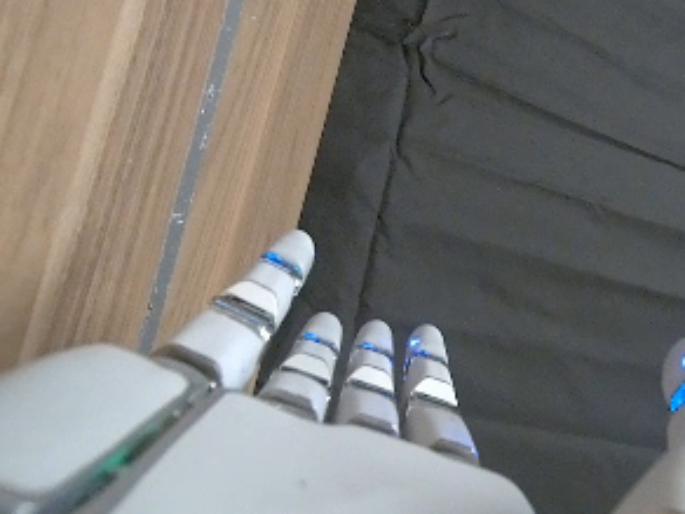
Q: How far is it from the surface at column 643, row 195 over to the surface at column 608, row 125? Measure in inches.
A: 4.0 in.
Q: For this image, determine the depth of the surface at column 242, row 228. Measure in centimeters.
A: 38.8 cm.
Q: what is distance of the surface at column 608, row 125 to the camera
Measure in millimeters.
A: 653 mm.
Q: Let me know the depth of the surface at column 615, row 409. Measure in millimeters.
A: 630 mm.
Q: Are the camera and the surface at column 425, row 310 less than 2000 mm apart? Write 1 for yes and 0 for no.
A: 1
